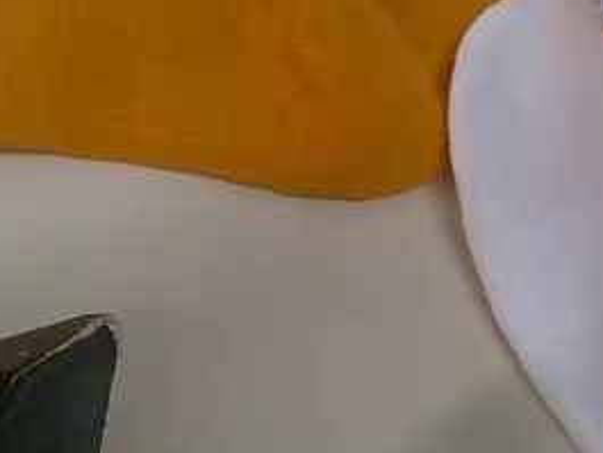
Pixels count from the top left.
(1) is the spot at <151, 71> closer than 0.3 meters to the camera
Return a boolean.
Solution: true
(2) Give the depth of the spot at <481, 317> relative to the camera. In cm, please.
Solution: approx. 14.1 centimeters
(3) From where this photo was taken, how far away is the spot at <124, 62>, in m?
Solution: approx. 0.128 meters
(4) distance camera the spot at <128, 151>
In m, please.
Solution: approx. 0.127 meters
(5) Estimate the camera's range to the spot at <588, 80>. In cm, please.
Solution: approx. 13.9 centimeters
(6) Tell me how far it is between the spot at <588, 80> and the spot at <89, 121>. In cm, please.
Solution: approx. 7.6 centimeters
